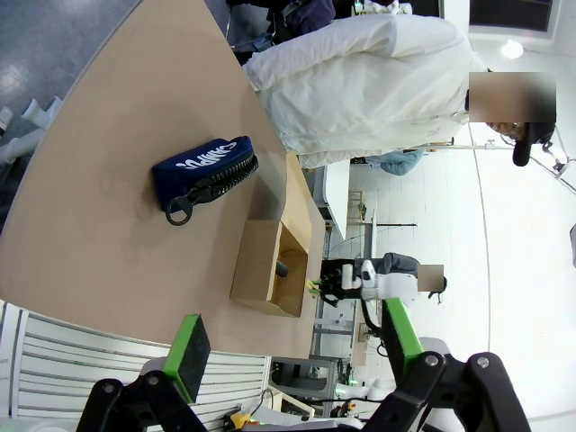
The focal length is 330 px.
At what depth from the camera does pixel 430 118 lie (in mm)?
848

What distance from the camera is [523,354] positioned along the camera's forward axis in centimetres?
323.9

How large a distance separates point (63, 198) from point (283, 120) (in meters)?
0.737

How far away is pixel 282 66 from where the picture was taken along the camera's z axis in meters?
0.767

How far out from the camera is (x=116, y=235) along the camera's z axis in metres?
0.389

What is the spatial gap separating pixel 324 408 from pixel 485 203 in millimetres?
3693

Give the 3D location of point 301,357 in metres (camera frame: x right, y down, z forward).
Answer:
(0.044, 0.510, 1.144)

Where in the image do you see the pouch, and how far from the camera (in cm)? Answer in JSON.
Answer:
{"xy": [204, 172], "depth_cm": 43.7}

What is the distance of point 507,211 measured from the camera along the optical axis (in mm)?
4059

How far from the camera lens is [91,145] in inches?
13.46

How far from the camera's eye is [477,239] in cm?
408.8

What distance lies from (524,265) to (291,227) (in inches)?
173.87

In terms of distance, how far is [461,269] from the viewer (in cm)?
403.7

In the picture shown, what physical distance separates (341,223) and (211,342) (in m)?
1.285

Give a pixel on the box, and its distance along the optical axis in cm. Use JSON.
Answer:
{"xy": [256, 275], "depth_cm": 67.5}

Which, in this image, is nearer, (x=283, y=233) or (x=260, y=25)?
(x=283, y=233)

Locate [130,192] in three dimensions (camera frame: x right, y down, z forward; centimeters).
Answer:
(-21.8, -4.0, 41.2)

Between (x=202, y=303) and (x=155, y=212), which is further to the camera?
(x=202, y=303)
